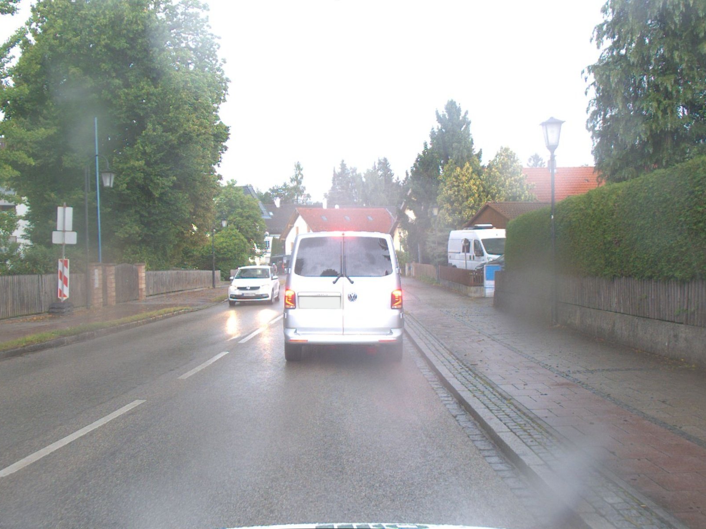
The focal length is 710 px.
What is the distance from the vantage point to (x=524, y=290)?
18628mm

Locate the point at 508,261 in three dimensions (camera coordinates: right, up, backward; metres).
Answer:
(4.51, 0.09, -20.74)

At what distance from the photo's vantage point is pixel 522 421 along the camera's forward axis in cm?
641

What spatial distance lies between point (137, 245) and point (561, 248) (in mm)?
19750

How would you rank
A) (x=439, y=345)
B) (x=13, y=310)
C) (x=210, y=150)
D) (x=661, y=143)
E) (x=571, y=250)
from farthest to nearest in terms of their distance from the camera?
(x=210, y=150), (x=13, y=310), (x=661, y=143), (x=571, y=250), (x=439, y=345)

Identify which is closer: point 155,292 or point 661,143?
point 661,143

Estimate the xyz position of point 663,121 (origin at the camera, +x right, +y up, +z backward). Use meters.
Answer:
(6.37, 2.79, -14.78)

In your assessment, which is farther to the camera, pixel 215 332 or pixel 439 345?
pixel 215 332

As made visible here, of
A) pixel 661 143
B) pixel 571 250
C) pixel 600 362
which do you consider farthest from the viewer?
pixel 661 143

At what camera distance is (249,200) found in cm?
6877

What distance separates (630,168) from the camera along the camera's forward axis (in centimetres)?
1529

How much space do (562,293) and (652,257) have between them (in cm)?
479

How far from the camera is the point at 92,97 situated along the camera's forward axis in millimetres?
27171

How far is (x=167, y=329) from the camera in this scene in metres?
16.6

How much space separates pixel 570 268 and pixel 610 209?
2.59m

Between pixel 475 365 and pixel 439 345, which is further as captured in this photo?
pixel 439 345

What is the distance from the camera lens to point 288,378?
32.7 feet

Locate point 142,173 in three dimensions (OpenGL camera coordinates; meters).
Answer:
(-8.27, 3.39, -27.73)

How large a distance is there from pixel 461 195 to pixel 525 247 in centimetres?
2416

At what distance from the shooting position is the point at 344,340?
10243 millimetres

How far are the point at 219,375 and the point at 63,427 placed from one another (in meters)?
3.25

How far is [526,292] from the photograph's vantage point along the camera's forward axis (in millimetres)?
18455

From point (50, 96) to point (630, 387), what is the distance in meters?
24.7
